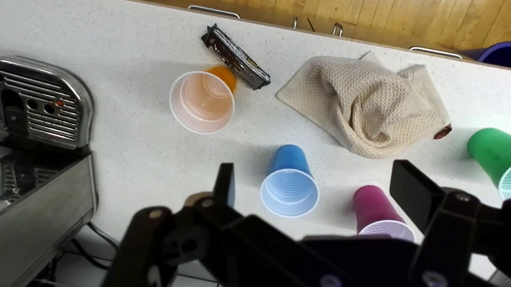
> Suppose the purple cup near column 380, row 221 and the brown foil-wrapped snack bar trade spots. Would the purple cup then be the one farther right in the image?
No
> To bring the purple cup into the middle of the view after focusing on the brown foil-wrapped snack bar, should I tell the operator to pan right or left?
Right
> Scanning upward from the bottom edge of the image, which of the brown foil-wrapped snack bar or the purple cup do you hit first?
The purple cup
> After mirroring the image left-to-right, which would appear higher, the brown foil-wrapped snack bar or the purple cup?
The brown foil-wrapped snack bar
